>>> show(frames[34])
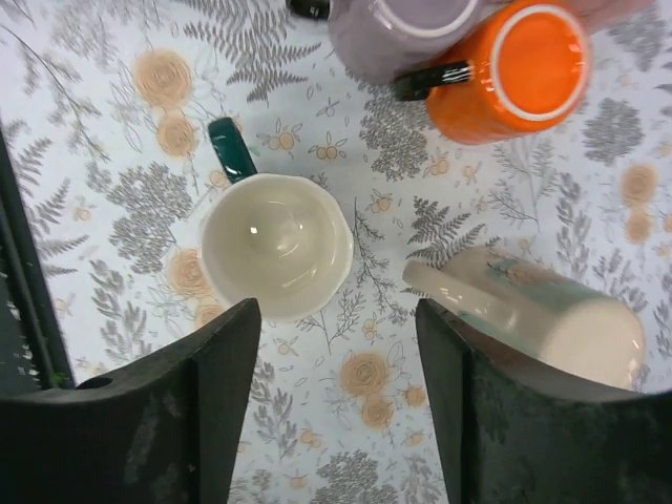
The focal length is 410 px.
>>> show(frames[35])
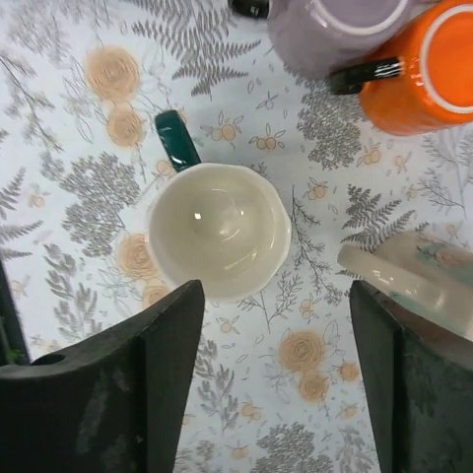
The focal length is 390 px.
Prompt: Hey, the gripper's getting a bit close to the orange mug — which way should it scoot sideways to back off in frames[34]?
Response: left

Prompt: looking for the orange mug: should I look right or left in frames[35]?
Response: right

